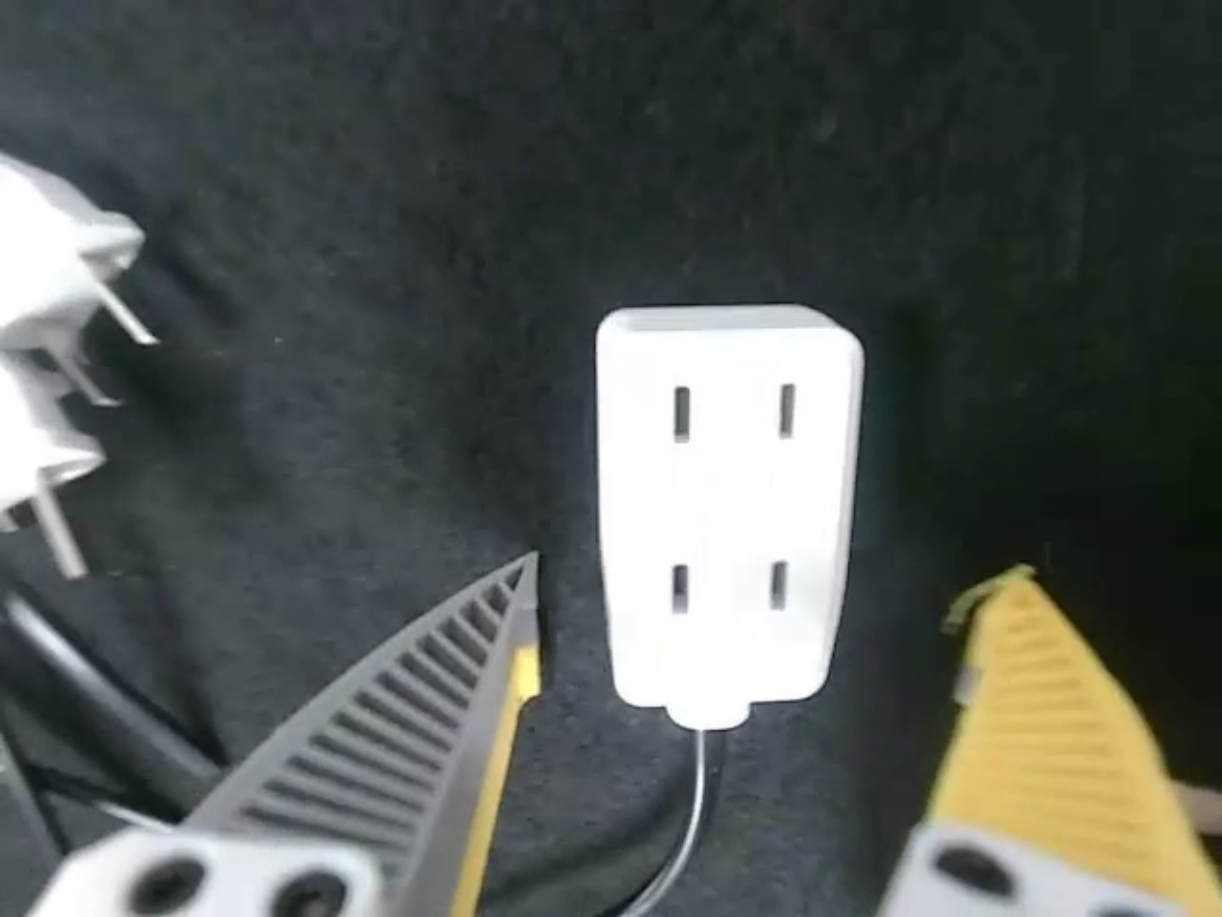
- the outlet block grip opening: 3.2 centimeters
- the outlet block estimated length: 5.9 centimeters
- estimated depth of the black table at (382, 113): 11.7 centimeters
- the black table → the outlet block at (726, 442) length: 6.4 centimeters
